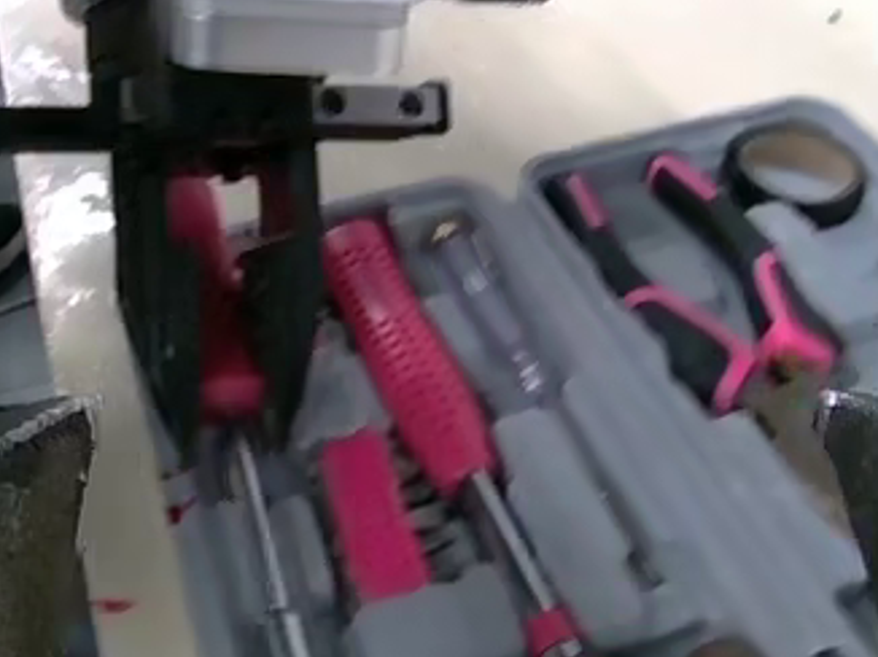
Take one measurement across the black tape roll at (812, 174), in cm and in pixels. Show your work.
Real size ≈ 4.3 cm
Edge pixels: (729, 151), (866, 190)
Size in the image = √((866 − 729)² + (190 − 151)²) = 142 px
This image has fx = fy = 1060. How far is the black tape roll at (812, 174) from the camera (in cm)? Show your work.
Distance from the camera = focal length × real size ÷ size in the image = 1060 × 4.3 ÷ 142 = 32.1 cm
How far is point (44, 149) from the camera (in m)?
0.241
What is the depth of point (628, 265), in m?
0.304
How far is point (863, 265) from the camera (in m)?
0.314
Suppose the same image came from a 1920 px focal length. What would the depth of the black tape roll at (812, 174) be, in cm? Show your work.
Distance from the camera = focal length × real size ÷ size in the image = 1920 × 4.3 ÷ 142 = 58.1 cm
